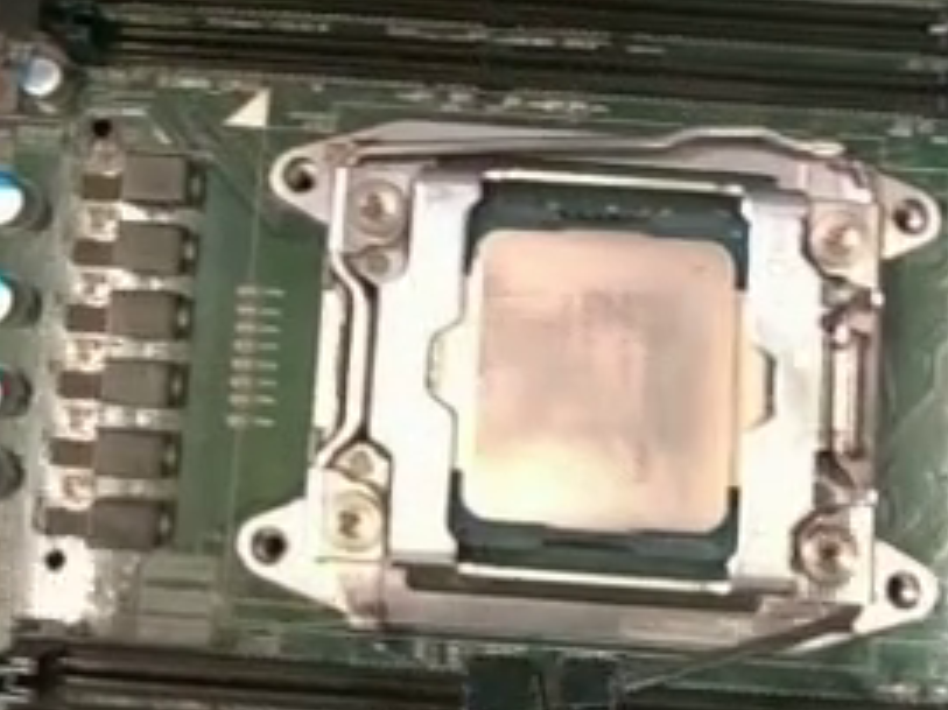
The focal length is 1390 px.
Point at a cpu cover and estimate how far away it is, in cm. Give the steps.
Location: (386, 382)
Endpoints: (317, 378), (876, 392)
Size in the image = √((876 − 317)² + (392 − 378)²) = 559 px
Physical size ≈ 8.3 cm
Distance = focal length × physical size ÷ size in the image = 1390 × 8.3 ÷ 559 = 20.6 cm
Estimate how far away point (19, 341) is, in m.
0.212
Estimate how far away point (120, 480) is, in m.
0.207
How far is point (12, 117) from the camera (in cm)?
21.7
